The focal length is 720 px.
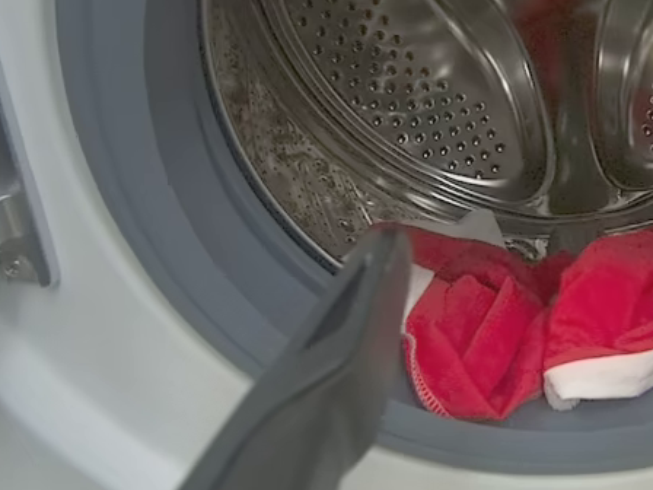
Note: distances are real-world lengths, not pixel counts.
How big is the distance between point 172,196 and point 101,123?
0.115ft

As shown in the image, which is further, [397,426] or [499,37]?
[499,37]

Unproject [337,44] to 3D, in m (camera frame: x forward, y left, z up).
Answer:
(0.569, -0.007, 0.157)

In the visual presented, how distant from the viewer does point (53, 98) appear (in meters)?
0.269

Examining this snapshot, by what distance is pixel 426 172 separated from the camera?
61.5 centimetres

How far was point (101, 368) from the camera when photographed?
13.38 inches

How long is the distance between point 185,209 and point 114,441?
0.398ft

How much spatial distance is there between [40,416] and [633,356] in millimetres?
252

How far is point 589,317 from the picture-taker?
33.6 centimetres

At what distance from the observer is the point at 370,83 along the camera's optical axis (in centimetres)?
59.3

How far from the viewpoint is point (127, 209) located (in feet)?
0.940

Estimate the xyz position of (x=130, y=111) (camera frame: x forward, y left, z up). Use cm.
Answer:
(26.6, 6.5, 4.6)

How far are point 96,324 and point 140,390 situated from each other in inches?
1.44

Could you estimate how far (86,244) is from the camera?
30.4 centimetres

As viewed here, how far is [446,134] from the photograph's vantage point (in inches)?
24.40

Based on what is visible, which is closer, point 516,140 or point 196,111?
point 196,111

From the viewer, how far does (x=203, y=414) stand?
1.133ft

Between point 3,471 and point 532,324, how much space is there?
23.8 cm

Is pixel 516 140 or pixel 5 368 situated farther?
pixel 516 140

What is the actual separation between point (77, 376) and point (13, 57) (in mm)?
142

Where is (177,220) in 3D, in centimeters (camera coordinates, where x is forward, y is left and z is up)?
(28.9, 5.2, 1.0)
